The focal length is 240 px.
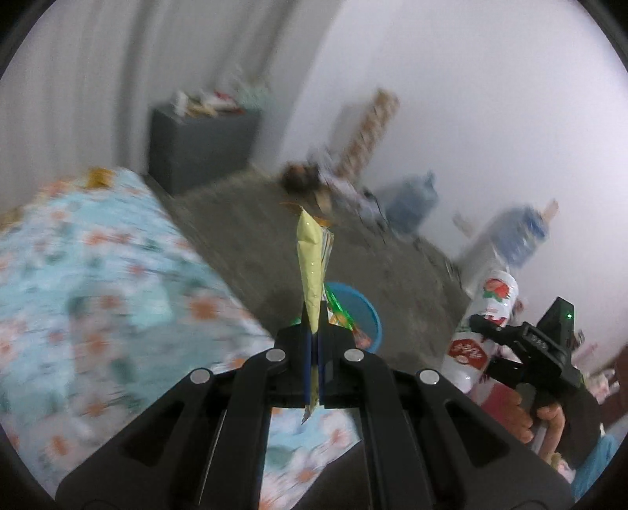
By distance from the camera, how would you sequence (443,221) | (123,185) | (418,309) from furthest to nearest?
(443,221) → (418,309) → (123,185)

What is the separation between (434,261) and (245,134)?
1.510 metres

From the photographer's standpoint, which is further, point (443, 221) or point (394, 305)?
point (443, 221)

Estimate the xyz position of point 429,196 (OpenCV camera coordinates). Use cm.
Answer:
(73.7, -36.2, 142.1)

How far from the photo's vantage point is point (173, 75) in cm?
81.8

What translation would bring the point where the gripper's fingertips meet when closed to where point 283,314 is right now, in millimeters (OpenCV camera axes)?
(-121, 199, 749)

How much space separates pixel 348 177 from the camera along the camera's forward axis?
1.676 m

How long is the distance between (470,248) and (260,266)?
5.105 feet

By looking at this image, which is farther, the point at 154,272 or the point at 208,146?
the point at 208,146

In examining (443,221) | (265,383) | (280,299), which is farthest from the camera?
(443,221)

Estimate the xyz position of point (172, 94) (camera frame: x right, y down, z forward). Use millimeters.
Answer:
(-760, -838, 915)

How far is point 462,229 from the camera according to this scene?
1569mm

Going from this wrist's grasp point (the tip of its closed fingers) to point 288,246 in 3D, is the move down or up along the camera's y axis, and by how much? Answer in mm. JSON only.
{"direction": "up", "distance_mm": 61}

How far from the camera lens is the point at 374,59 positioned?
4.268 feet

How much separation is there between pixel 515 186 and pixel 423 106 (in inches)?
33.47

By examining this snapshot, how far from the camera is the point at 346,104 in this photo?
5.222 ft

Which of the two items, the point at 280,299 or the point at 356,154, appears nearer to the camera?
the point at 280,299

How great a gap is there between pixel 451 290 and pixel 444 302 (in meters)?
0.191

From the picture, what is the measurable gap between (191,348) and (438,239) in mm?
1857

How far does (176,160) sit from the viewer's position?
92.7 centimetres

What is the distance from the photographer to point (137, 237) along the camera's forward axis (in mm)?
274

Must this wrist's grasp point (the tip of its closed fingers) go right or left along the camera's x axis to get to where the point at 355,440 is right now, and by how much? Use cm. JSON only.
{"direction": "right", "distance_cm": 5.0}

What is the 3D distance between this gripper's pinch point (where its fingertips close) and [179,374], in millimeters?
172

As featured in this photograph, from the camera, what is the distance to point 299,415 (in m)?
0.213

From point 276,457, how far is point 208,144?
1239 millimetres

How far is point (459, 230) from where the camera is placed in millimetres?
1586

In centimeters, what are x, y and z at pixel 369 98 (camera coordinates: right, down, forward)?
(39.3, -112.0, 148.0)
